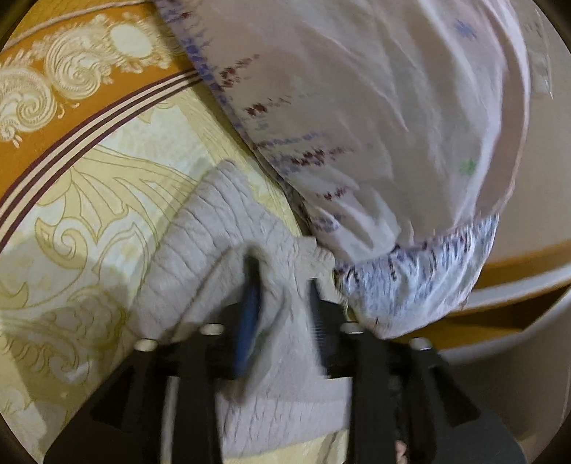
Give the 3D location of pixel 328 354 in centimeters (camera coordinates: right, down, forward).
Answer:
(1.5, 4.1, 6.7)

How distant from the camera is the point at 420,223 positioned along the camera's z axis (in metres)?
0.26

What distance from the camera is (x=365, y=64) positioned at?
0.11 meters

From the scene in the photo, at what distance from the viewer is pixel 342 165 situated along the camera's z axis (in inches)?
7.57

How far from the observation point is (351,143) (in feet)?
0.55

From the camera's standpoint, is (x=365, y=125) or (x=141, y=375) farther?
(x=365, y=125)

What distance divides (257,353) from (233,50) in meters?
0.19

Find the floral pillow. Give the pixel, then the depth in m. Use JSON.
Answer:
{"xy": [358, 120], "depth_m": 0.146}

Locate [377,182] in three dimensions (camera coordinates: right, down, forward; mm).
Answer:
(91, -48, 204)

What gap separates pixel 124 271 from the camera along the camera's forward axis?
0.09m

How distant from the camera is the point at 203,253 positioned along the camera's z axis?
12.0 centimetres

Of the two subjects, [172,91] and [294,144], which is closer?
[172,91]

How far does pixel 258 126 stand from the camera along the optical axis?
0.17m

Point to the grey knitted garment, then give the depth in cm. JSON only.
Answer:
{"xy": [212, 226], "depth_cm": 12.7}

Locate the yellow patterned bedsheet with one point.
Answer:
(84, 197)

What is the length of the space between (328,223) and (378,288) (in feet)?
0.61

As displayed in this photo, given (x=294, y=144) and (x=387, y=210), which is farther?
(x=387, y=210)

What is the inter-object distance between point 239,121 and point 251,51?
0.223ft

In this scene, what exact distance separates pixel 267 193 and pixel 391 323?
0.41 metres

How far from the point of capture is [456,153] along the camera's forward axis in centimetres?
14.6
